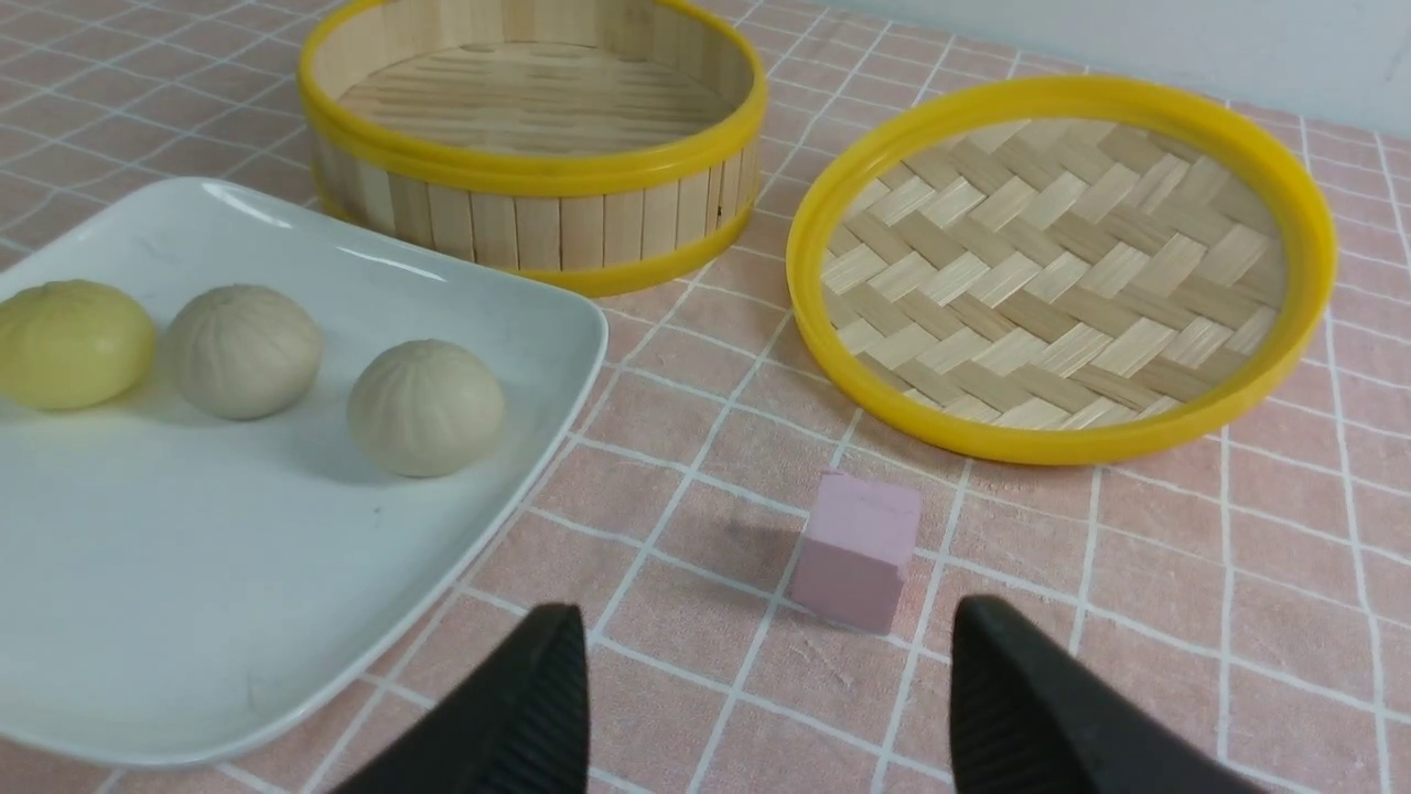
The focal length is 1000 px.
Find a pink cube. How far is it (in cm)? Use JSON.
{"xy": [864, 519], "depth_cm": 32.1}
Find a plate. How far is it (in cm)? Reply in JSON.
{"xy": [223, 564], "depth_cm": 32.4}
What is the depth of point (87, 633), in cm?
30.1
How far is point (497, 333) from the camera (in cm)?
41.6
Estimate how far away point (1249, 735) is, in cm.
31.3
